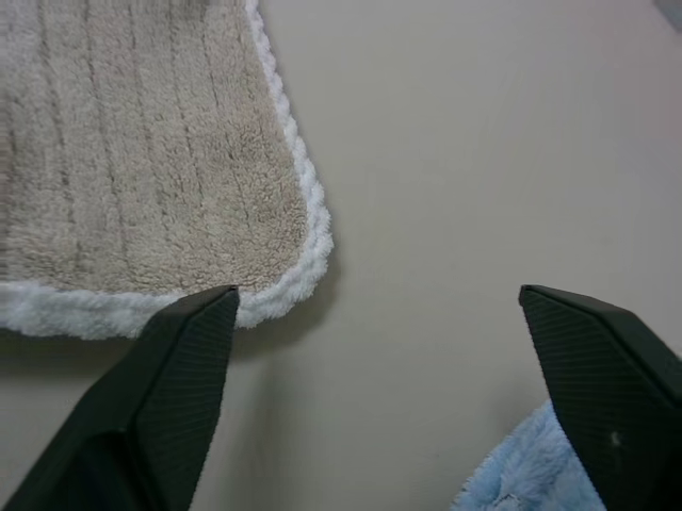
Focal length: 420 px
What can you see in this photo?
A beige striped cloth with white fluffy edging, part of something fuzzy and light blue, a pale surface, two dark gripper fingers and a small grey bit at the top corner.
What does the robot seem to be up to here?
Probably handling cloths on a table
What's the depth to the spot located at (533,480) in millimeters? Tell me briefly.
Approximately 114 mm.
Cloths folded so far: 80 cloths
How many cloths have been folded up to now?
So far, 80 cloths have been folded.
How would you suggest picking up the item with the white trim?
Pinch it gently by its thick white edge near the corner and lift slowly so it doesn't slip.
